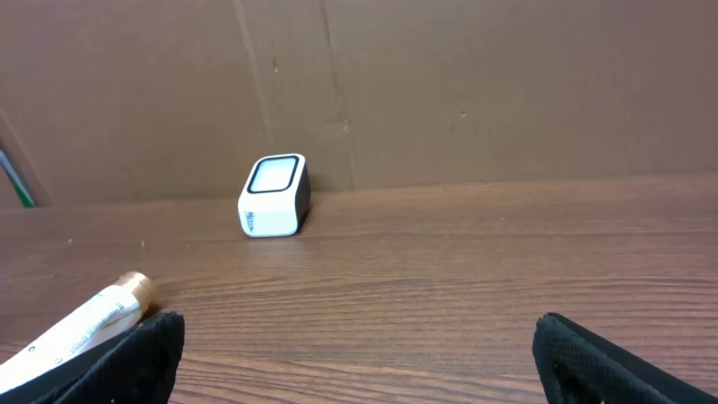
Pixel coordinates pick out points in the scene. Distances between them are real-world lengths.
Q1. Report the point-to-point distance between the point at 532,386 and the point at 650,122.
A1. 0.451 m

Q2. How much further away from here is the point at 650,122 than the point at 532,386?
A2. 0.243 m

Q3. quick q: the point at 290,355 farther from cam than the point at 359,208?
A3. No

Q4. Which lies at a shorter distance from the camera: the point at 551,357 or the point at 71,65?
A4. The point at 551,357

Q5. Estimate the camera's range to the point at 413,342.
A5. 0.325 m

